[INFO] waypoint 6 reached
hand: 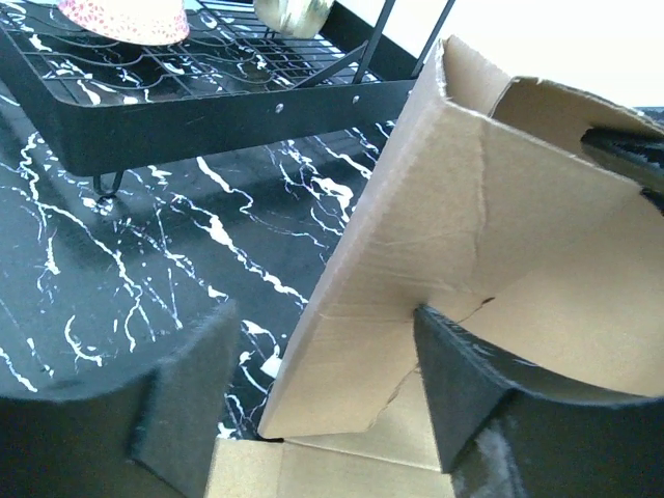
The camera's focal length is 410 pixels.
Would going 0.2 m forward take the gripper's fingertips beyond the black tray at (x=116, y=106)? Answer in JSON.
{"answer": true}
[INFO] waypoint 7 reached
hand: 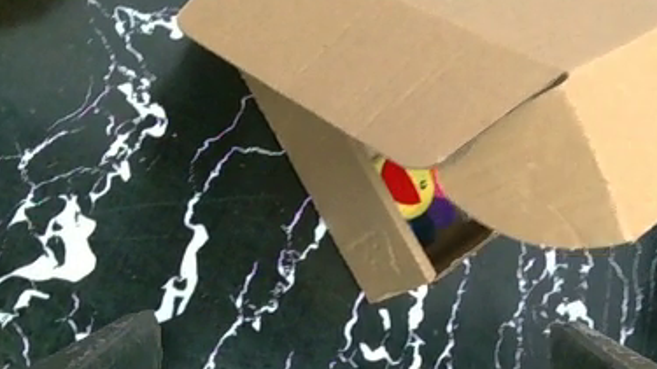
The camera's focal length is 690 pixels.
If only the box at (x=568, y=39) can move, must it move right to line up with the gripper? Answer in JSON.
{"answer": false}
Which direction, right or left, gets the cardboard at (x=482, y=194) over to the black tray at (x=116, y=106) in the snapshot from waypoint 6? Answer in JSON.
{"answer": "left"}
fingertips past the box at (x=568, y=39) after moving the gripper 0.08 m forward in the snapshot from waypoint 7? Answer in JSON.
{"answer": false}
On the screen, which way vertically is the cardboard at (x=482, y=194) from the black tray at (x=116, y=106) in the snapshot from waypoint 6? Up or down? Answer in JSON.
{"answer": "down"}
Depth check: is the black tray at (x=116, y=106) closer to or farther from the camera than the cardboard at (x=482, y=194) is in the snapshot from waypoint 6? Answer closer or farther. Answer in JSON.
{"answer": "farther"}
